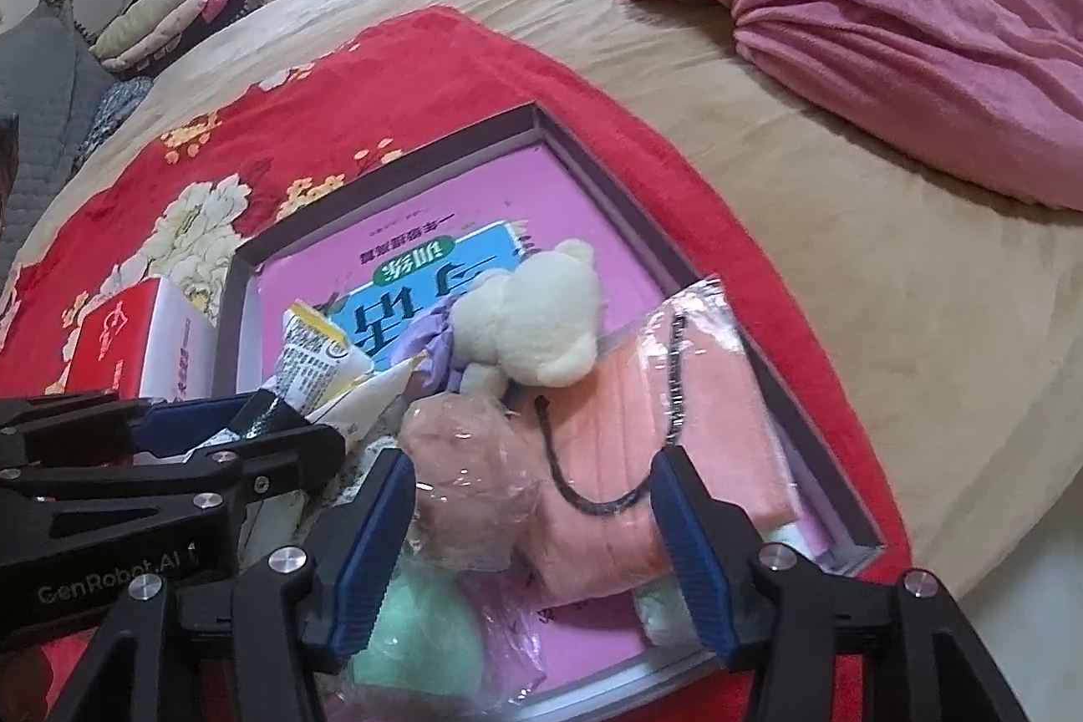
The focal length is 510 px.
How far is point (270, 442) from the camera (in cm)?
13.3
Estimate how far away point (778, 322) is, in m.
0.199
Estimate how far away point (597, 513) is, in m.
0.135
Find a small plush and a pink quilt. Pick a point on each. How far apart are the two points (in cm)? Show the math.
Small plush: pixel (530, 322), depth ≈ 17.9 cm
Pink quilt: pixel (924, 21), depth ≈ 20.2 cm
Offset in the image plane ≈ 30.0 cm
Depth offset = 20.2 - 17.9 = 2.3 cm
Total distance = √(offset in the image plane² + depth offset²) = √(30.0² + 2.3²) = 30.1 cm
